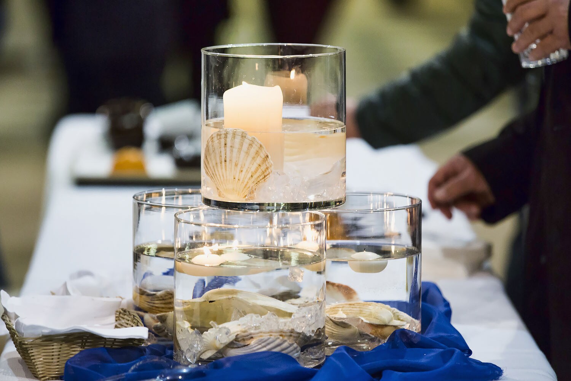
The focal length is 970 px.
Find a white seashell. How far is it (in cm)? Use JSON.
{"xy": [229, 304], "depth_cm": 103.2}
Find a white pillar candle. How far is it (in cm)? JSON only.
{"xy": [257, 116], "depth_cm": 103.9}
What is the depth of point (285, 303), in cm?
103.9
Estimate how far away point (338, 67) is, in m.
1.085
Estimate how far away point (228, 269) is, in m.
1.026
